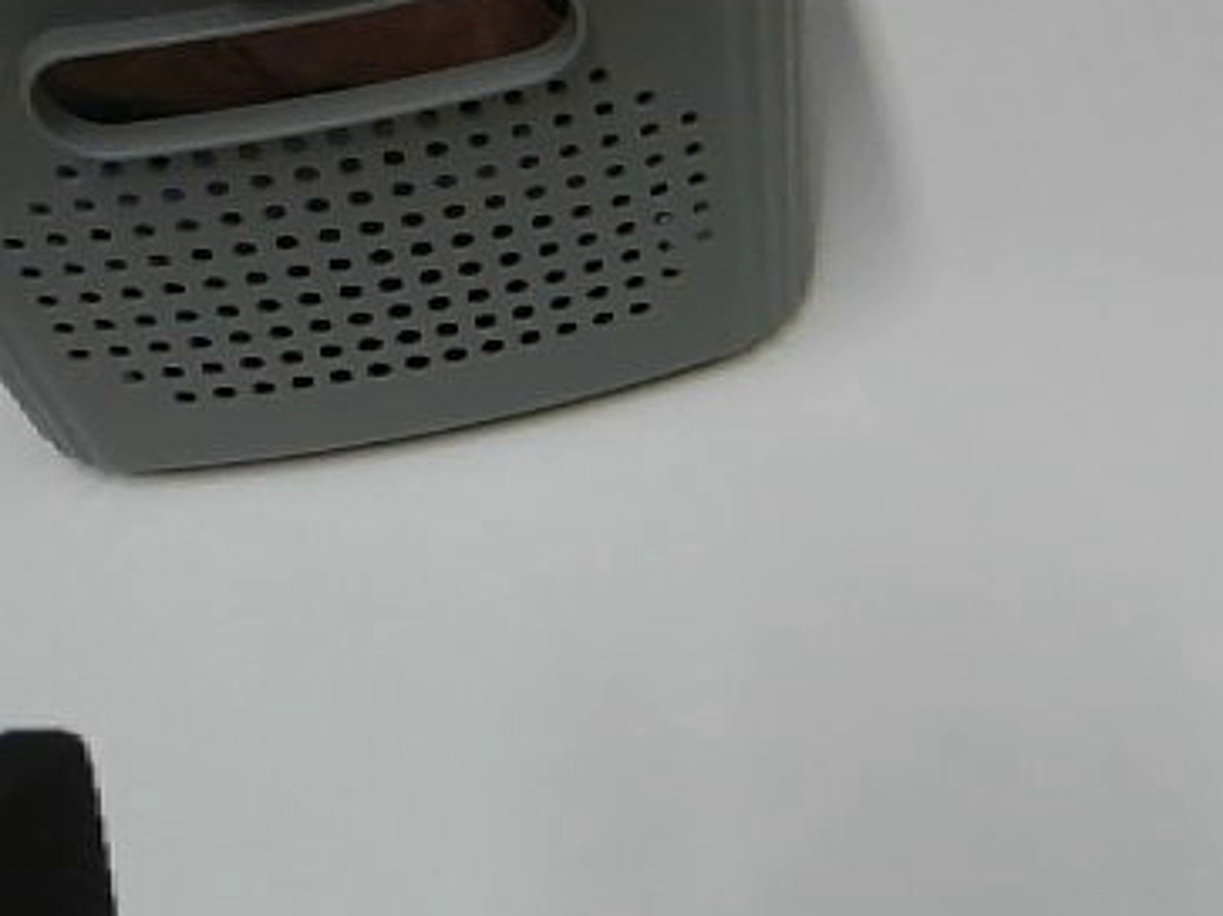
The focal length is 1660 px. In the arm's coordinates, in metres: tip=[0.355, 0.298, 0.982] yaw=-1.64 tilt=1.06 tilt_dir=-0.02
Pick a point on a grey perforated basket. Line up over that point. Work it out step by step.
Grey perforated basket: at (399, 230)
Spot straight below the gripper: below the image
Gap right in the image ≈ -0.097 m
Gap up in the image ≈ 0.240 m
Image right, in the arm's axes = (cos(yaw), sin(yaw)) = (cos(-1.64), sin(-1.64)) = (-0.069, -0.998)
Image up, in the arm's axes = (-sin(yaw), cos(yaw)) = (0.998, -0.069)
Move = gap right · image right + gap up · image up = -0.097 · (-0.069, -0.998) + 0.240 · (0.998, -0.069) = (0.246, 0.080) m
New position = tip + move = (0.355, 0.298) + (0.246, 0.080) = (0.601, 0.378) m
Distance to move = √(0.246² + 0.080²) = 0.259 m
Lined up before moving (within 0.02 m)? 0.259 ≥ 0.02, so no
